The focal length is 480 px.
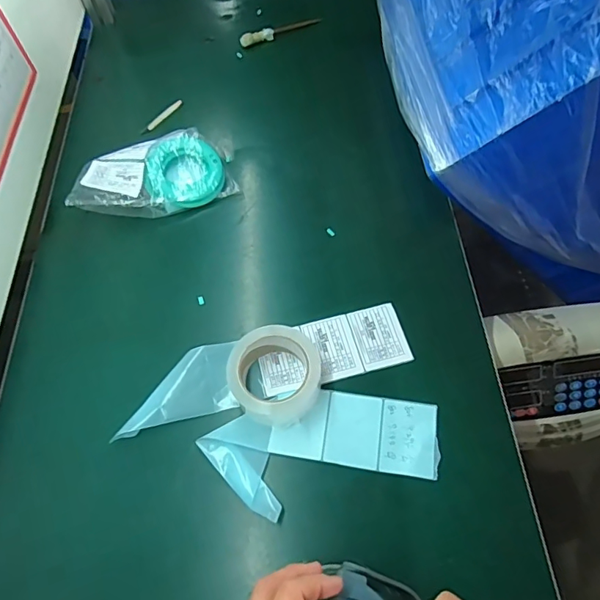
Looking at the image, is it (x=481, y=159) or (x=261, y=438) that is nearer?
(x=261, y=438)

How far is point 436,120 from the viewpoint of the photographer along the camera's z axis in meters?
0.626

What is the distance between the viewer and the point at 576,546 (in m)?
1.107

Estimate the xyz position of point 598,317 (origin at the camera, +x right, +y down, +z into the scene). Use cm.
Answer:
(38.5, 2.2, 61.4)

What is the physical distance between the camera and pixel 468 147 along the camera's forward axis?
1.929 ft

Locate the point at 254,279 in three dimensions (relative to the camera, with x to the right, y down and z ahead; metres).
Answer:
(-0.062, -0.028, 0.659)

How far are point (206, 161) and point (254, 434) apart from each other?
404mm

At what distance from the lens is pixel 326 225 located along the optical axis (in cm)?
67.5

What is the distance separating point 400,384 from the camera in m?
0.566

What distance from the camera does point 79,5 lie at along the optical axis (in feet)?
2.840

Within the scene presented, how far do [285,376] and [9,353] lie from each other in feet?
1.118

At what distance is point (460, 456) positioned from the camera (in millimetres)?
518

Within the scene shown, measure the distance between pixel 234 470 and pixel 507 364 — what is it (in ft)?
1.169

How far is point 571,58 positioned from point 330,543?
0.581 meters

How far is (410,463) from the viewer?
518 millimetres

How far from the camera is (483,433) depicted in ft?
1.733

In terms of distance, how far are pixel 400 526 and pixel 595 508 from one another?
886 mm

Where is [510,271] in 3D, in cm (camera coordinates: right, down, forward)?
(46.2, -6.4, 104.4)

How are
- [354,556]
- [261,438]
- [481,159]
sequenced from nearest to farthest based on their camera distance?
[354,556] < [261,438] < [481,159]

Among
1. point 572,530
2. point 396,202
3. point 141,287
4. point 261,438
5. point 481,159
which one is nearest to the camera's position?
point 261,438

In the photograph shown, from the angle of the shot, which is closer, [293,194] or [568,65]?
[568,65]

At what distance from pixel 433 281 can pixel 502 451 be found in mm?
220

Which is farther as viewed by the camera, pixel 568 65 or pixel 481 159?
pixel 481 159
